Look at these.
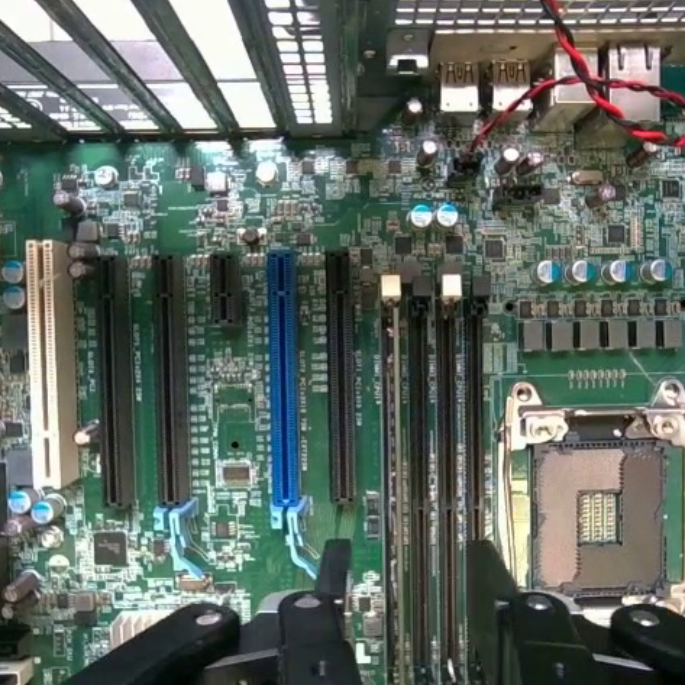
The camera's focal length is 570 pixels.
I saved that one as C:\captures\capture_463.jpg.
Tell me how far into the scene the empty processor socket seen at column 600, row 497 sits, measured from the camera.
21 cm
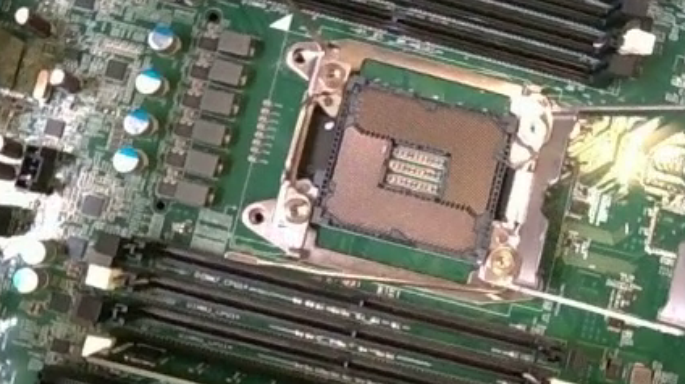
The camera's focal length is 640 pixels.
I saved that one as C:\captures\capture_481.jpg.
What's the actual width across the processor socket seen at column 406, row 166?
6 cm
